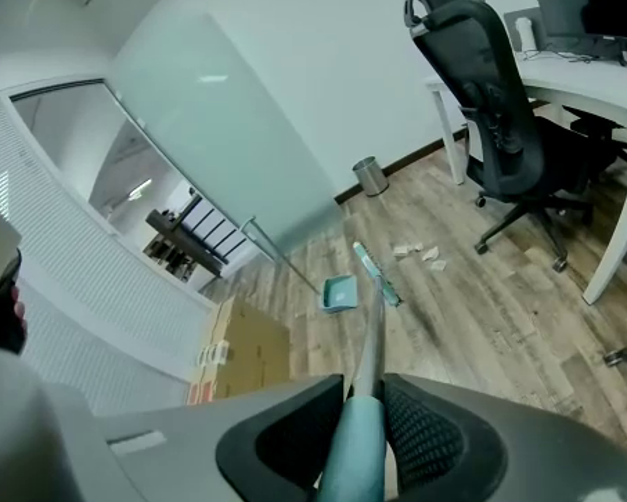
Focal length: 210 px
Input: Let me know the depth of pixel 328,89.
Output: 152.1 cm
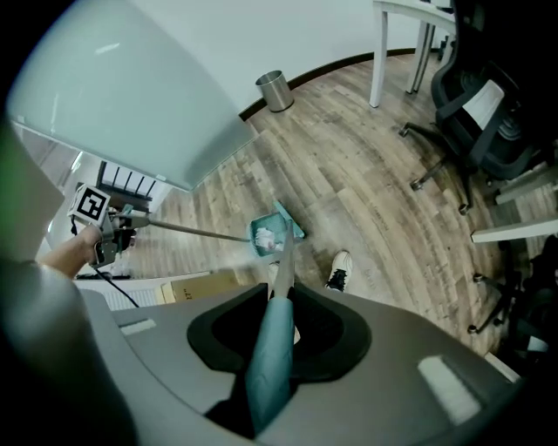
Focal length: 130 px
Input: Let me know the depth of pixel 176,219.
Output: 123.4 cm
